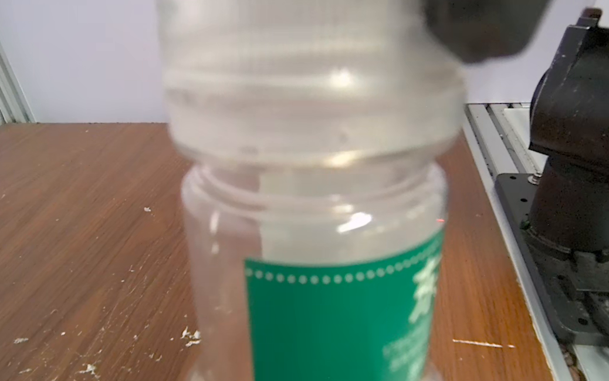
Question: How far away from the viewer does the spot at pixel (61, 317) sit? Roughly is fine.
Answer: 29 centimeters

Question: Between the spot at pixel (505, 113) and the spot at pixel (136, 344), what's the distance? Roughly is fine.
Answer: 52 centimeters

Question: Distance of the spot at pixel (505, 113) from the lens? Roughly is fine.
Answer: 55 centimeters

Question: If you measured straight from the spot at pixel (446, 128) to the spot at pixel (146, 111) with a ruler, what would you get? Roughly is fine.
Answer: 66 centimeters

Question: Between the spot at pixel (446, 128) and the spot at pixel (607, 212), how much farther out is the latter? Roughly is fine.
Answer: 21 centimeters

Question: Checking: how far is the spot at pixel (146, 111) from my camera right now? Roughly is fine.
Answer: 65 centimeters

